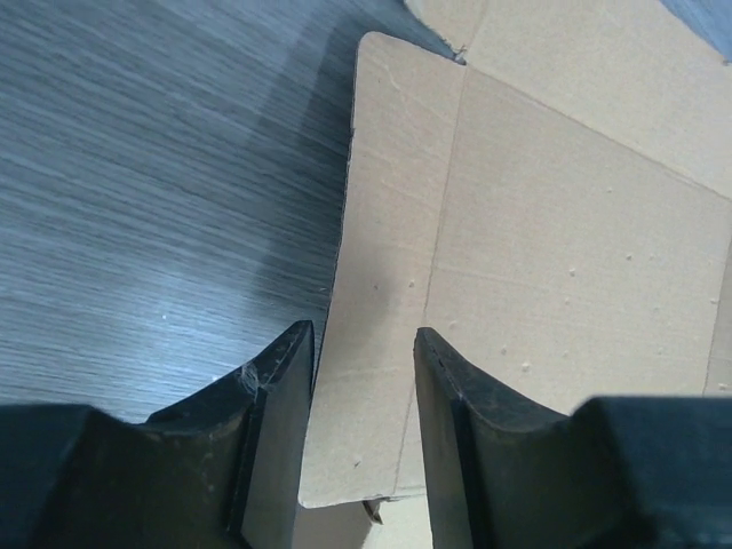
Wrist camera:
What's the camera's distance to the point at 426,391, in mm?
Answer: 119 millimetres
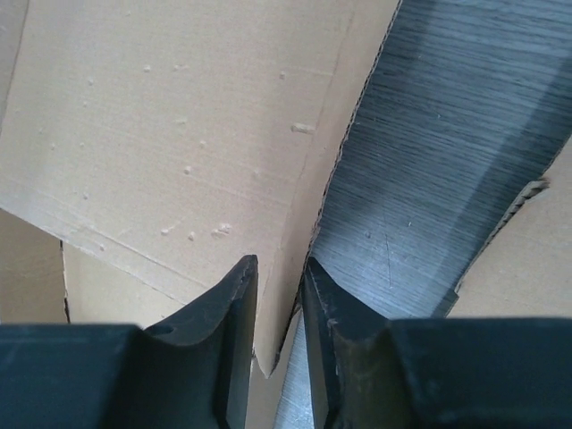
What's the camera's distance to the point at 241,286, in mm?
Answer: 107 millimetres
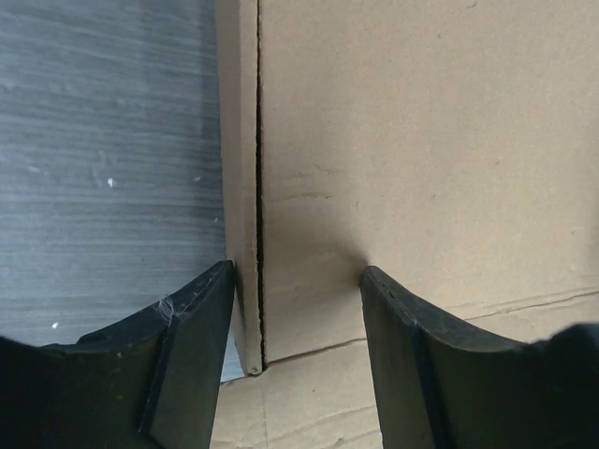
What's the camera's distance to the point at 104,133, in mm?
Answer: 152 millimetres
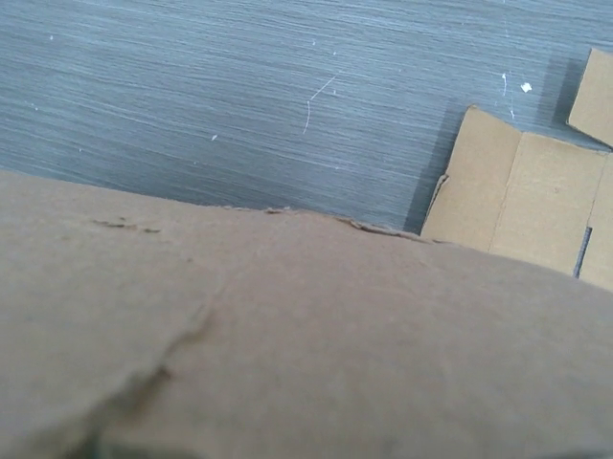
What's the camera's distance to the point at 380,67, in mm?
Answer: 316 millimetres
